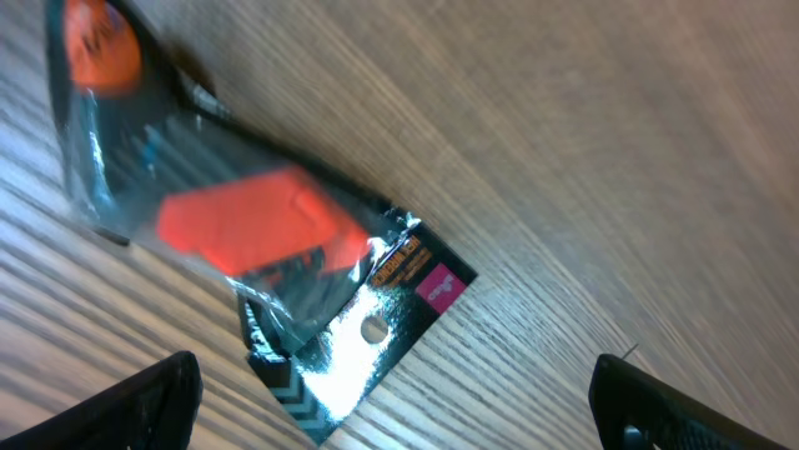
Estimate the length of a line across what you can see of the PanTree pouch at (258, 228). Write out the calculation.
True size ≈ 13.7 cm
Edges: (48, 32), (397, 359)
Size in the image = √((397 − 48)² + (359 − 32)²) = 478 px
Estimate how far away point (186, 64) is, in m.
0.123
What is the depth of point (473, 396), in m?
0.173
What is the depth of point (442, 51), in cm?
13.6
